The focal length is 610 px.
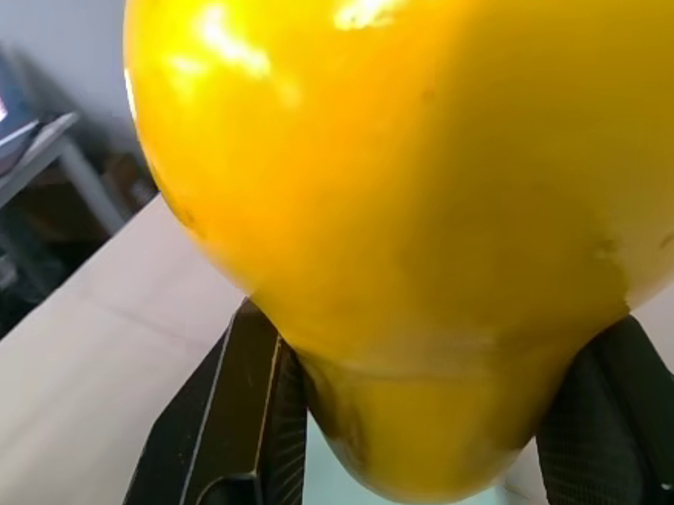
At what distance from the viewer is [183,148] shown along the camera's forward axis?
57 mm

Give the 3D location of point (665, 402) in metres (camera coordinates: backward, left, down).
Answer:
(-0.063, -0.034, 0.016)

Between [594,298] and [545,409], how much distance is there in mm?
22

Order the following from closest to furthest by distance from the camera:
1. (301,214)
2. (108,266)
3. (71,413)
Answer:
1. (301,214)
2. (71,413)
3. (108,266)

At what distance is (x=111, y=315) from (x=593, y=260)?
54.1cm

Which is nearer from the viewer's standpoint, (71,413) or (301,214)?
(301,214)

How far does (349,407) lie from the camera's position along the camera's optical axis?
0.074 m

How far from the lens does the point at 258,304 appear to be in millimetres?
67

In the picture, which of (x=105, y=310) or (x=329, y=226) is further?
(x=105, y=310)

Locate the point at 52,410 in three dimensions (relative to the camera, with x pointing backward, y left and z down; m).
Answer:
(-0.468, 0.223, 0.124)

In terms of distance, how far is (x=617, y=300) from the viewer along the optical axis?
6.3 cm

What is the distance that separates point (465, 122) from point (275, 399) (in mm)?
34

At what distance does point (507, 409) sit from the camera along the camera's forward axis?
0.238 feet

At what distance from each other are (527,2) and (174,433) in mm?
54

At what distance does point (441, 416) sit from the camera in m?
0.071

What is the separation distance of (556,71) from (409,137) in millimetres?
15

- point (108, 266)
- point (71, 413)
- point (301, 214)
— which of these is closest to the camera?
point (301, 214)

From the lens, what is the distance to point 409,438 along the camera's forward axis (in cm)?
7.5

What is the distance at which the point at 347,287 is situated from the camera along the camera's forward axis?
2.28 inches

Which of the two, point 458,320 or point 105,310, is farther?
point 105,310

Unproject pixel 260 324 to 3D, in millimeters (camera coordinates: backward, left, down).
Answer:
(-72, 9, 9)

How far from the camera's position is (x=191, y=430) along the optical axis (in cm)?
6.1
